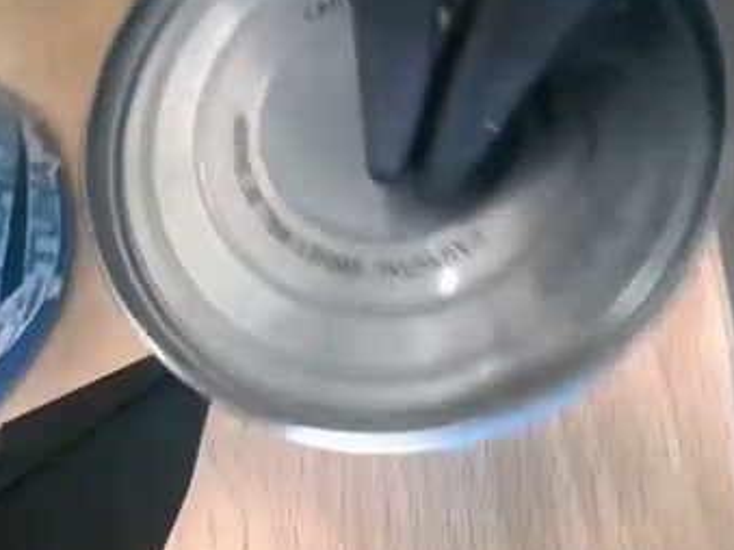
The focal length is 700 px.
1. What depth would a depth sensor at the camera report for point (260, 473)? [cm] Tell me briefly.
Looks like 12.2 centimetres.
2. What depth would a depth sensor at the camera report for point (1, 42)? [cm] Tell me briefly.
Looks like 15.4 centimetres.
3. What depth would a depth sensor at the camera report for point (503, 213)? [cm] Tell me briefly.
Looks like 9.0 centimetres.
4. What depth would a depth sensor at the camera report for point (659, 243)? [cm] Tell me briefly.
Looks like 8.4 centimetres.
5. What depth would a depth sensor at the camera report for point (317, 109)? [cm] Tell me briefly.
Looks like 9.4 centimetres.
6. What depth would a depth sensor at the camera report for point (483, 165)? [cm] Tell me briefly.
Looks like 8.7 centimetres.
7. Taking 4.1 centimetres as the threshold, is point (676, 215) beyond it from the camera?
Yes
